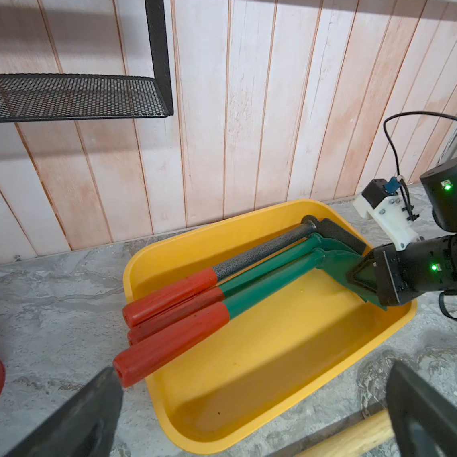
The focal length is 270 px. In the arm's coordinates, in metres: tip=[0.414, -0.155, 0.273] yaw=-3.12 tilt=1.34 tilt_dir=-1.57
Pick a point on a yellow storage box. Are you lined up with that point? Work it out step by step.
Yellow storage box: at (271, 351)
Going straight down, the gripper lands: below the picture
Gap right in the picture ≈ 0.048 m
Gap up in the picture ≈ 0.129 m
Picture right, in the arm's axes = (cos(yaw), sin(yaw)) = (cos(-3.12), sin(-3.12)) = (-1.000, -0.022)
Picture up, in the arm's axes = (-sin(yaw), cos(yaw)) = (0.022, -1.000)
Move = gap right × picture right + gap up × picture up = 0.048 × (-1.000, -0.022) + 0.129 × (0.022, -1.000) = (-0.045, -0.130) m
Goal = tip + move = (0.414, -0.155) + (-0.045, -0.130) = (0.369, -0.285) m
Length of the move = √((-0.045)² + (-0.130)²) = 0.138 m
Lined up (within 0.02 m)? 0.138 ≥ 0.02, so no
